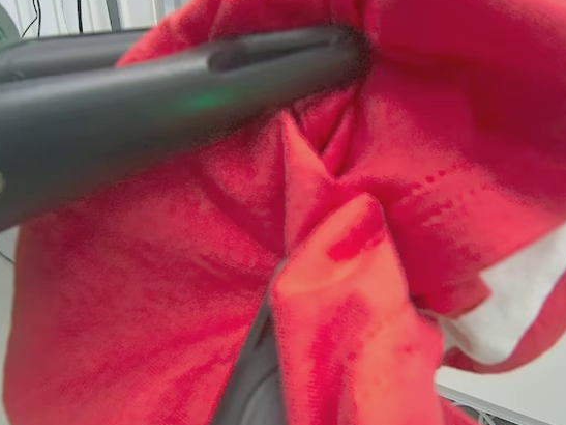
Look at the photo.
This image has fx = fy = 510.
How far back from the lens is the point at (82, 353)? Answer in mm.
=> Somewhere near 105 mm.
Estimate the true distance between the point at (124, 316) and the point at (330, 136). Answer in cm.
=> About 5.7 cm, straight-line.
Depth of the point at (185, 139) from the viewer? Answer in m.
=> Approximately 0.081 m.
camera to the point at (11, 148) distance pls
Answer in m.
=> Estimated at 0.075 m.
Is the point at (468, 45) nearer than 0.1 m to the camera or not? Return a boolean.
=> true
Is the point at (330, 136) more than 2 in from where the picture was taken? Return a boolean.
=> true
